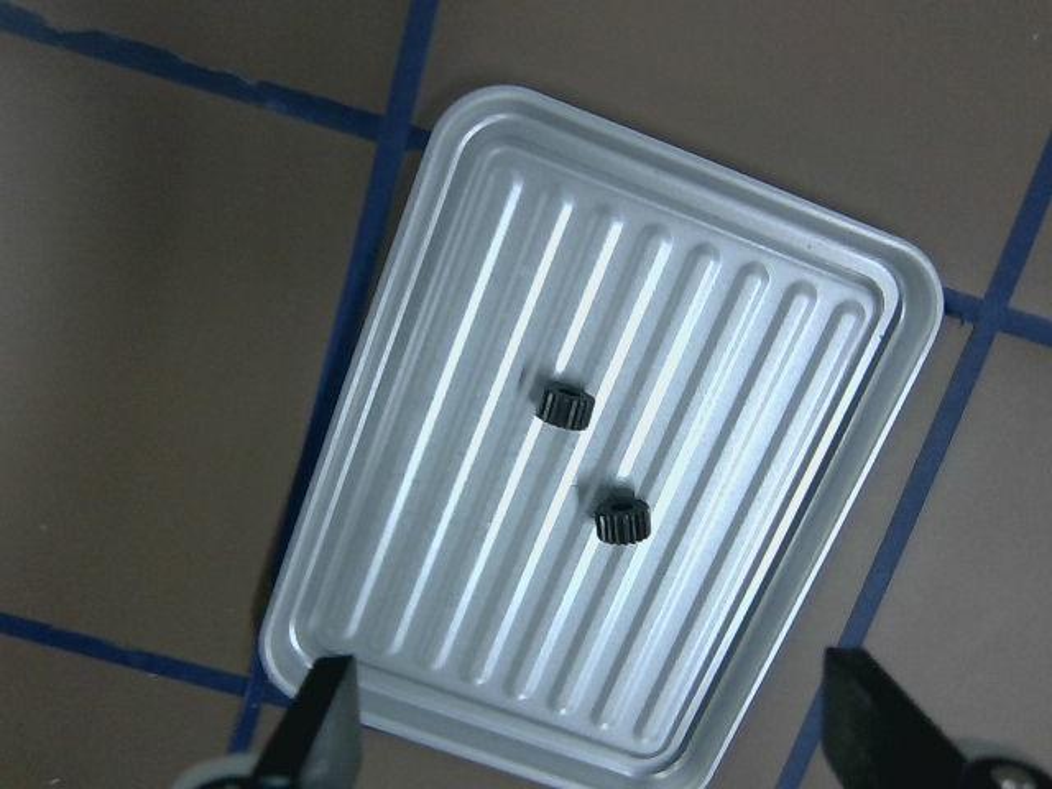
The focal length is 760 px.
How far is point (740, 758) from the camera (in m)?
0.336
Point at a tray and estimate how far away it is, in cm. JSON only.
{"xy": [724, 298], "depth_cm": 29.1}
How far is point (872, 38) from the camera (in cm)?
27.3
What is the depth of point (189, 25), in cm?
27.2
